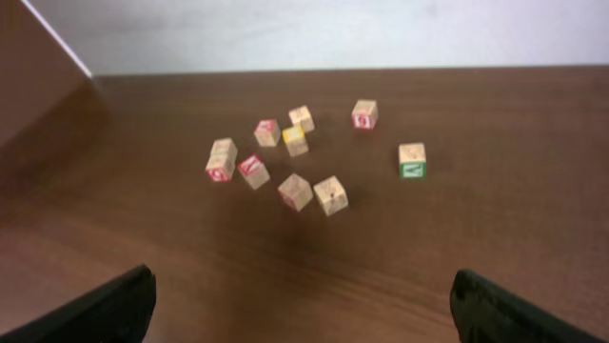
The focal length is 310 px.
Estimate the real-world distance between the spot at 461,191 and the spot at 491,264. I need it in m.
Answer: About 0.091 m.
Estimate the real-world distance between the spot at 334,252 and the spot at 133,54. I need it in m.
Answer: About 0.772 m.
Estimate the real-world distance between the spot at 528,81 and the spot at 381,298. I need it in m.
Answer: About 0.397 m.
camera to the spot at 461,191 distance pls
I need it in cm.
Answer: About 36.2 cm.
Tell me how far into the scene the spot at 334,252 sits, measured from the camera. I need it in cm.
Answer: About 35.3 cm.
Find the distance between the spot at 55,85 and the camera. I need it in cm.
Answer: About 85.9 cm.
